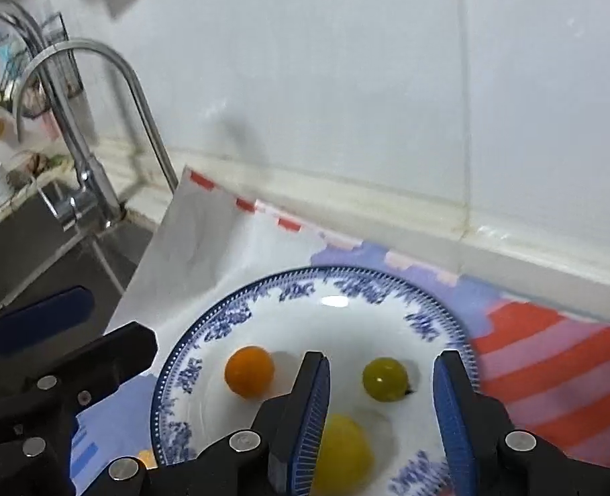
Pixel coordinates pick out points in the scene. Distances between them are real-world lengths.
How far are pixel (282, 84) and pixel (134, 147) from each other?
379 millimeters

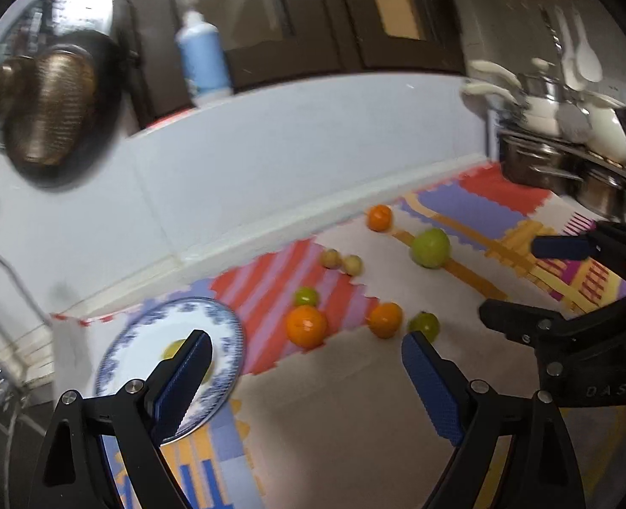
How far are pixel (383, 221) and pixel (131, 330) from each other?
411 millimeters

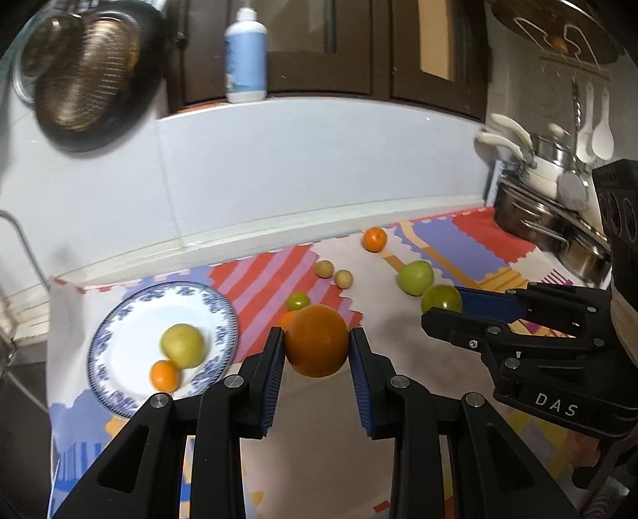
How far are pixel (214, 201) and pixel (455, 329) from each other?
350 millimeters

